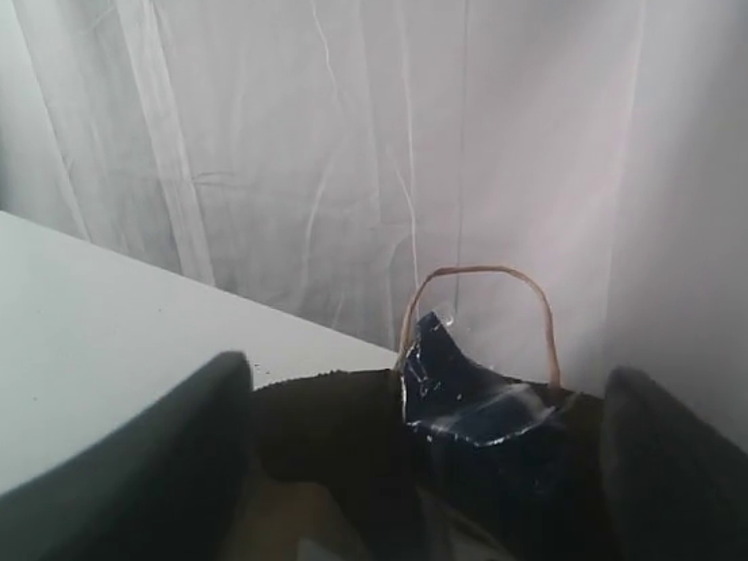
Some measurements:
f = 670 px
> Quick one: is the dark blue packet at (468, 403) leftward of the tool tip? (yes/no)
No
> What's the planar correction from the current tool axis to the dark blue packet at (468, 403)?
0.016 meters to the right, 0.081 meters down
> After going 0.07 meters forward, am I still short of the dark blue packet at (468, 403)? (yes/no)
Yes
